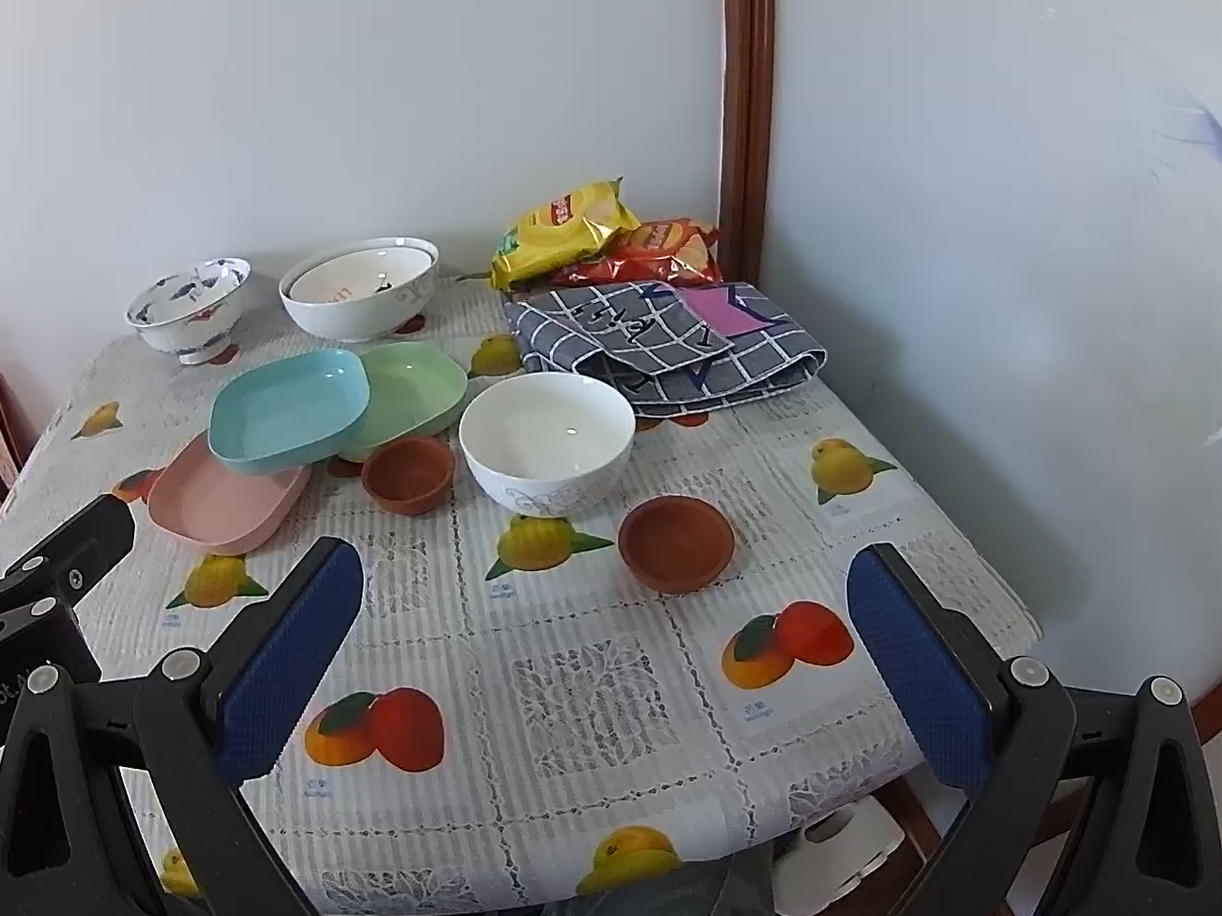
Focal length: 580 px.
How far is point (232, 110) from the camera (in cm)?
56.3
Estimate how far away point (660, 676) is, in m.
0.30
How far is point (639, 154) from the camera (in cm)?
76.8
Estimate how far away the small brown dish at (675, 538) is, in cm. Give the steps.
Real size: about 7.1 cm
Edges: (619, 544), (734, 544)
Apparent size = 734 - 619 = 115 px
Distance from the camera = focal length * real size / apparent size = 580 * 7.1 / 115 = 35.8 cm
